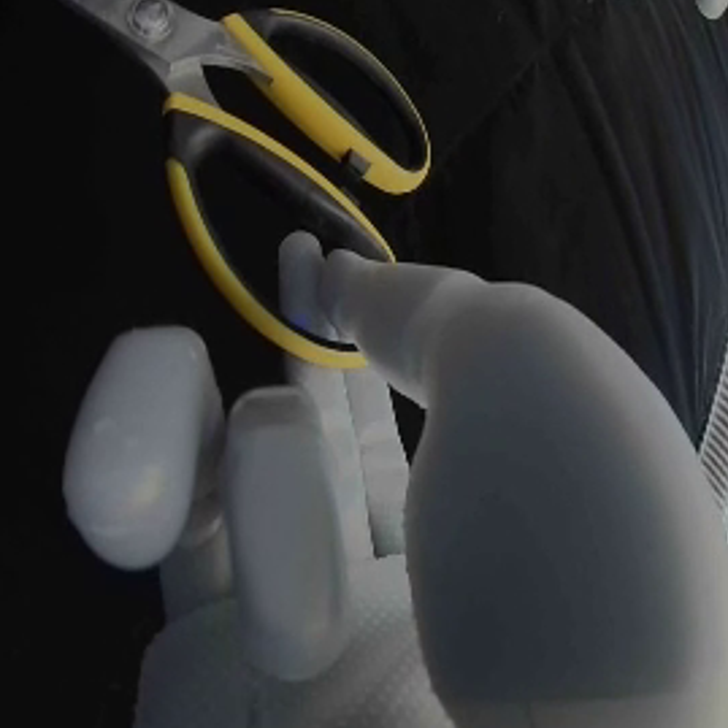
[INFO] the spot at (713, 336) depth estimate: 38.9 inches
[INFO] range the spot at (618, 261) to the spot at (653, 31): 26.5 inches
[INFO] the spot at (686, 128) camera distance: 30.9 inches
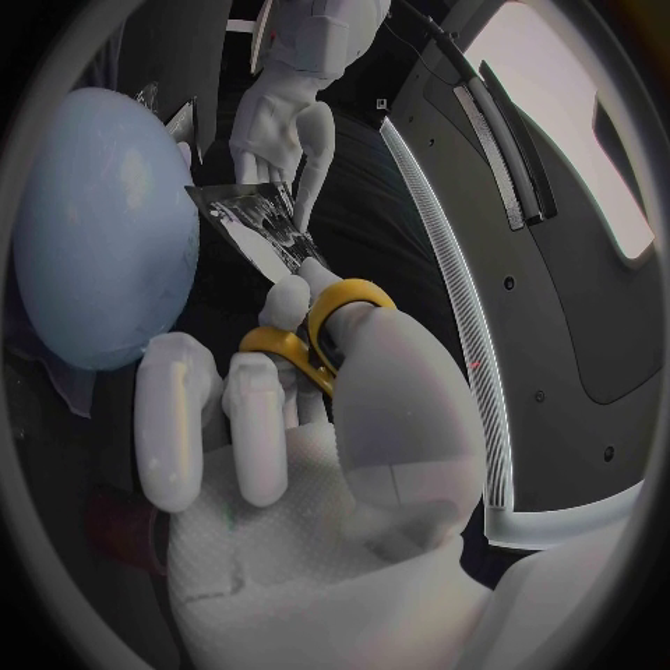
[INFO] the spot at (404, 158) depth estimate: 67.8 inches
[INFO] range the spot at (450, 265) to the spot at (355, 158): 44.2 inches
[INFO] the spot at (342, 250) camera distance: 37.7 inches
